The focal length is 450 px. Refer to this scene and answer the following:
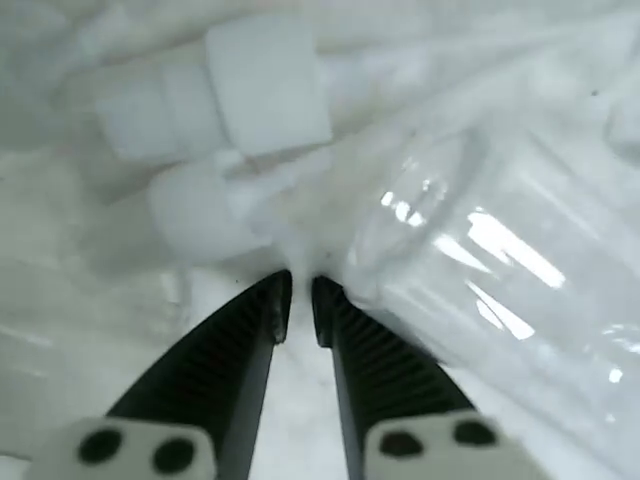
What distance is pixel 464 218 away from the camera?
117mm

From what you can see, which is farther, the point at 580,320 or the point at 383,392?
the point at 580,320

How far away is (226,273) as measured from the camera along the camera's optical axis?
0.13m

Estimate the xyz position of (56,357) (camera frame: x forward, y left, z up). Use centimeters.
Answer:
(14.5, 8.8, -3.8)

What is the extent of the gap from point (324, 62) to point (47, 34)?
0.200ft

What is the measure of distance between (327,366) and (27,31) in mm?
117

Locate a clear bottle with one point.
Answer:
[481,240]

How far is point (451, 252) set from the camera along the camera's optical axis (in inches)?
4.81

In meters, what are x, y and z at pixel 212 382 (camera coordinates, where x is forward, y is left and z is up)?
(0.092, 0.024, -0.029)

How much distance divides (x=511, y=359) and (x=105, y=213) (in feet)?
0.41

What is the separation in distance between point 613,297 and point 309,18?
10.9 centimetres

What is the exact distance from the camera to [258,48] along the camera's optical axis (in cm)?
9.0

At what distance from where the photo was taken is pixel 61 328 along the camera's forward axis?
13.9cm

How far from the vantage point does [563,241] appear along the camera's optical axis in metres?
0.12

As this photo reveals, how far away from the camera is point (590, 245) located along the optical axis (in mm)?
119

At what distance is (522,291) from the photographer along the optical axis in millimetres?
127

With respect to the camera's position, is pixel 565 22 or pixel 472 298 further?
pixel 472 298
